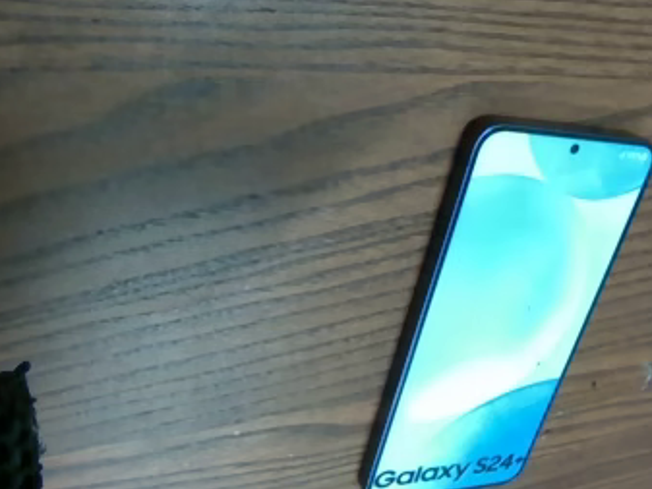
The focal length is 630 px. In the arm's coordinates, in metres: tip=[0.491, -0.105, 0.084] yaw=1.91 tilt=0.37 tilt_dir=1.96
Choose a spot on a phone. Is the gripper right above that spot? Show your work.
Phone: pixel (546, 184)
Where the gripper would land: (218, 177)
Gap right in the image: about 0.103 m
Gap up in the image: about -0.015 m
Image right, in the arm's axes = (cos(yaw), sin(yaw)) = (cos(1.91), sin(1.91)) = (-0.333, 0.943)
Image up, in the arm's axes = (-sin(yaw), cos(yaw)) = (-0.943, -0.333)
Move = gap right * image right + gap up * image up = 0.103 * (-0.333, 0.943) + (-0.015) * (-0.943, -0.333) = (-0.020, 0.102) m
Goal = tip + move = (0.491, -0.105) + (-0.020, 0.102) = (0.471, -0.003) m
Distance to move = sqrt((-0.020)^2 + 0.102^2) = 0.104 m
Lined up (within 0.02 m)? 0.104 >= 0.02, so no
